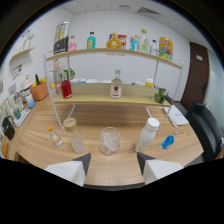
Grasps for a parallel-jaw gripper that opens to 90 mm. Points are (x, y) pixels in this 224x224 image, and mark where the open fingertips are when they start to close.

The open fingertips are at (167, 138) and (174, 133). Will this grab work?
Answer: No

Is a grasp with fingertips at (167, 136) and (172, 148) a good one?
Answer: Yes

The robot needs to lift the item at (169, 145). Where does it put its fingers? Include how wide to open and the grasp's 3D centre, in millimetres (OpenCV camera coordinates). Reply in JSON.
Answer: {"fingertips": [[163, 140], [173, 144]], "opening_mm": 59, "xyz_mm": [240, 127, 297]}

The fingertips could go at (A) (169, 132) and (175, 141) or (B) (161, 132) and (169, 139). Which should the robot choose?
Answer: A

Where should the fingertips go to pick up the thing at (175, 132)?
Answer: [[169, 133], [176, 139]]

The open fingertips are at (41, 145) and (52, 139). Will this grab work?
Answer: No

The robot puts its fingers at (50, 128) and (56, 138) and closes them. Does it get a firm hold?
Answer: Yes

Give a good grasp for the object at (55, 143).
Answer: [[48, 138], [58, 130]]

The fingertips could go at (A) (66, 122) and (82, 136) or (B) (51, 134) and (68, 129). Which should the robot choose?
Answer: A

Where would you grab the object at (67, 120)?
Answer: [[63, 133], [81, 127]]

